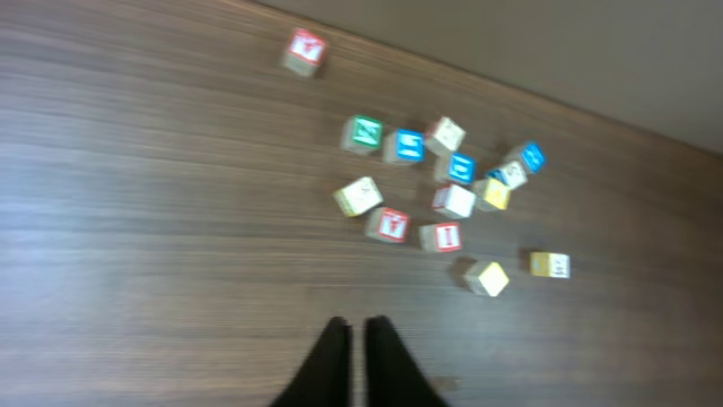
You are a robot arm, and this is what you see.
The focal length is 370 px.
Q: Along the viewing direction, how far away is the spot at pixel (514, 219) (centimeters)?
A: Roughly 46.7cm.
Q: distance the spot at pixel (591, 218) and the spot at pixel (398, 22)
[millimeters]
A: ~378mm
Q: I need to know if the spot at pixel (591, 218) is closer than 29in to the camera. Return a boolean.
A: True
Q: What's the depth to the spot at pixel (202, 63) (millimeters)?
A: It's about 353mm away.
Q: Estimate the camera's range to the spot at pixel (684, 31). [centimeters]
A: About 37.3cm.
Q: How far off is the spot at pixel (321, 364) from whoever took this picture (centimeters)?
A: The depth is 7.7cm.
